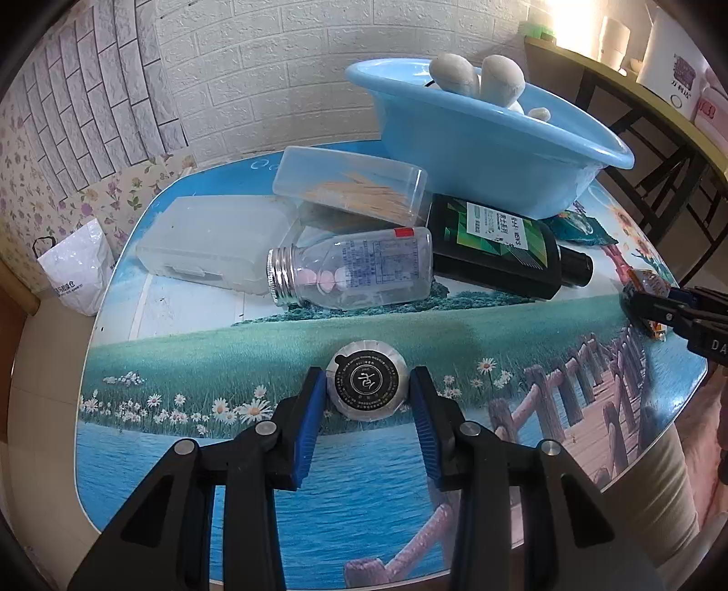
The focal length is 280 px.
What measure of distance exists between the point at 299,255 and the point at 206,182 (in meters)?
0.206

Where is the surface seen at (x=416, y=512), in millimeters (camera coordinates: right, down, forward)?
(22, 90, 94)

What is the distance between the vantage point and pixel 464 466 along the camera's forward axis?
6.6 centimetres

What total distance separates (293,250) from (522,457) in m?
0.130

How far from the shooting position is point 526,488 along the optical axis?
0.060 metres

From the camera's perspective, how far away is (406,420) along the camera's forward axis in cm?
11.9

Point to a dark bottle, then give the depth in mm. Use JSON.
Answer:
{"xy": [496, 246], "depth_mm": 150}

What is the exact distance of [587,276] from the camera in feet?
0.475

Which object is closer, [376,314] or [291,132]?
[376,314]

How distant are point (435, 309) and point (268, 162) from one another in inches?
8.97

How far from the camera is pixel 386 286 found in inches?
5.46

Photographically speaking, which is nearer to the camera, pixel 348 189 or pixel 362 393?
pixel 362 393

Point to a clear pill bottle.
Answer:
(355, 273)

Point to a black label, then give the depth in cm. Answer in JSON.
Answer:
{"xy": [367, 385], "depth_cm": 12.2}

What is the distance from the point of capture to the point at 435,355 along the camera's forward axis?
5.38 inches

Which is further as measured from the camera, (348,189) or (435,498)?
(348,189)

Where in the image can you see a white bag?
(78, 268)

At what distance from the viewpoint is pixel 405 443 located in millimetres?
113

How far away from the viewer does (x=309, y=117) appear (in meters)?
0.578

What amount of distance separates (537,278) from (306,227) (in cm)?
15.4

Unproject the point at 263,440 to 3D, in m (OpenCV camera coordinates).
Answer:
(-0.030, 0.041, 0.071)
